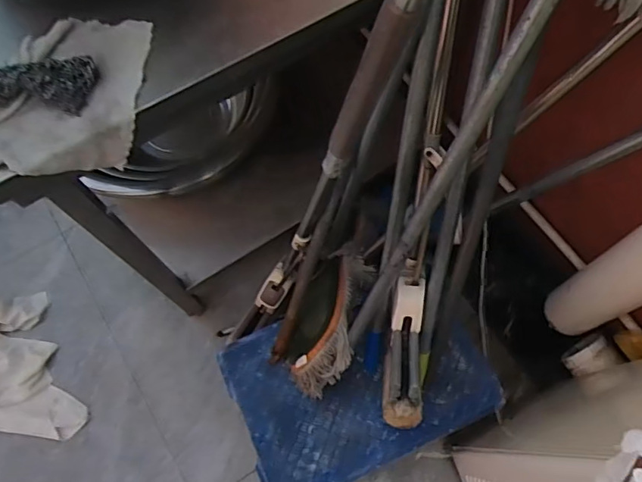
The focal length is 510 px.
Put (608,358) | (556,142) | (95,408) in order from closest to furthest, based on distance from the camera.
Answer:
(556,142) < (608,358) < (95,408)

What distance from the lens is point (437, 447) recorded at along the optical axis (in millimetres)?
1170

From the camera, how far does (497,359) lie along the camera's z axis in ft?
4.345

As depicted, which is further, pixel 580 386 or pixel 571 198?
pixel 580 386

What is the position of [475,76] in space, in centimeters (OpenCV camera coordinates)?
(18.5, -19.6, 60.4)

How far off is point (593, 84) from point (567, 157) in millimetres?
158

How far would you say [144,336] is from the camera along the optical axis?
128.6 cm

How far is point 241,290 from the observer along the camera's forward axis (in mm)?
1278

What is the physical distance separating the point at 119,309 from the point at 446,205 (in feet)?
2.975

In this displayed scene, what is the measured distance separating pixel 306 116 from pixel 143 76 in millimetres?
671

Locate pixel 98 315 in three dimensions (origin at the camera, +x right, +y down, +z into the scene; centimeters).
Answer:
(-54.9, 18.5, 129.8)

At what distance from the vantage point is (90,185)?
1031 mm

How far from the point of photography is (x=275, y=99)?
3.995 ft

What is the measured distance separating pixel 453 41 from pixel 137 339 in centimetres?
102.6

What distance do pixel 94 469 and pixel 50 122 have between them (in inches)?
36.19

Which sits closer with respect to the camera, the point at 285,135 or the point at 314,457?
the point at 314,457

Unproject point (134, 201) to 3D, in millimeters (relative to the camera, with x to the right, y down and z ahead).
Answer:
(-408, -85, 1144)

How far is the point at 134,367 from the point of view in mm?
1279

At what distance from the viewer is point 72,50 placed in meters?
0.611

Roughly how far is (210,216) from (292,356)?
0.409 meters

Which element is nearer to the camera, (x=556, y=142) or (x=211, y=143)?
(x=556, y=142)

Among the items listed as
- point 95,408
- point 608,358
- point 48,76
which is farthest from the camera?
point 95,408

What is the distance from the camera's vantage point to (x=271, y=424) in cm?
101.7
